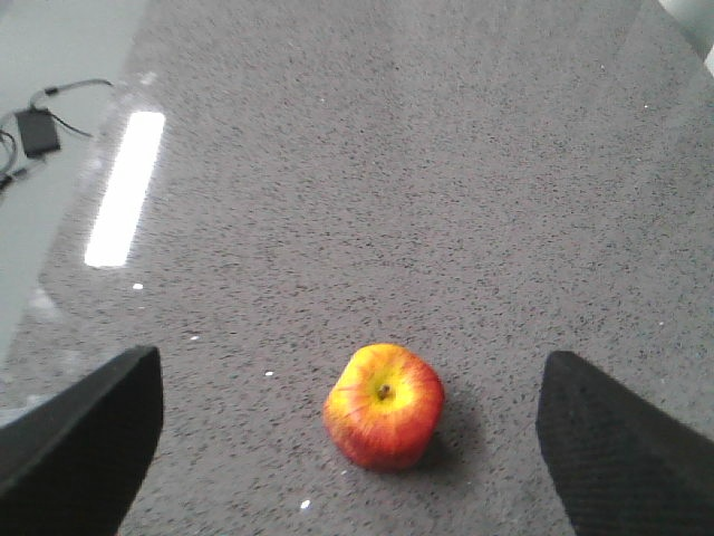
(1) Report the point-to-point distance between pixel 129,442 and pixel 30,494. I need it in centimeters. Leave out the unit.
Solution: 2.9
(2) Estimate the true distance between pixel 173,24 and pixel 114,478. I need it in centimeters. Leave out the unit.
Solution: 66.8
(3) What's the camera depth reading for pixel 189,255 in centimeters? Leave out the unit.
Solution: 44.5
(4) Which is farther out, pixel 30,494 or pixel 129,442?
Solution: pixel 129,442
